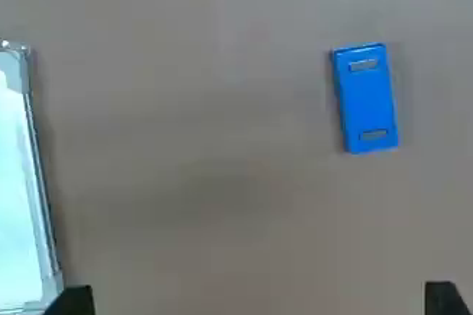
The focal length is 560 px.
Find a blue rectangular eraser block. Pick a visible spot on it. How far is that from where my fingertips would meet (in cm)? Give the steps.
Where the fingertips would meet: pixel (264, 286), depth ≈ 15.6 cm
Blue rectangular eraser block: pixel (359, 67), depth ≈ 56.4 cm
Forward = object depth - fingertip depth = 56.4 - 15.6 = 40.8 cm
Right of the fingertips ≈ 7.3 cm
Down from the fingertips ≈ -7.8 cm
Distance = sqrt(forward^2 + right^2 + down^2) = sqrt(40.8^2 + 7.3^2 + (-7.8)^2) = 42.2 cm
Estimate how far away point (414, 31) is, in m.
0.591
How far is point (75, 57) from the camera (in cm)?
59.5
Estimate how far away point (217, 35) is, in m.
0.592
